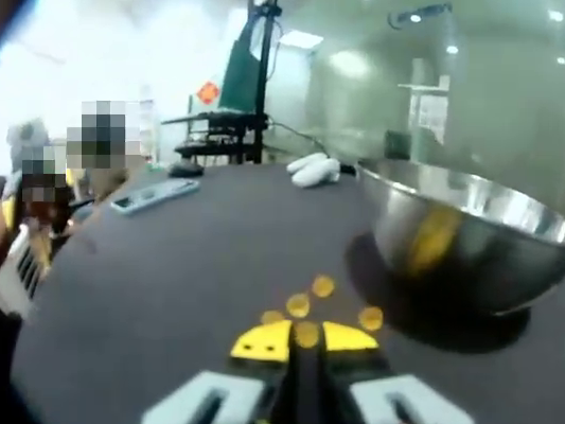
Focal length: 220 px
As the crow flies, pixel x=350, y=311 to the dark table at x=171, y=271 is 14.2 cm.
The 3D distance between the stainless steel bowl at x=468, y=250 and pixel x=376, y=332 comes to 7.7 cm.
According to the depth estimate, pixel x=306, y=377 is 8.8 cm from the camera.
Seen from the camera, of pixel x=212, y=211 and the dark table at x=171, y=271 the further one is pixel x=212, y=211.
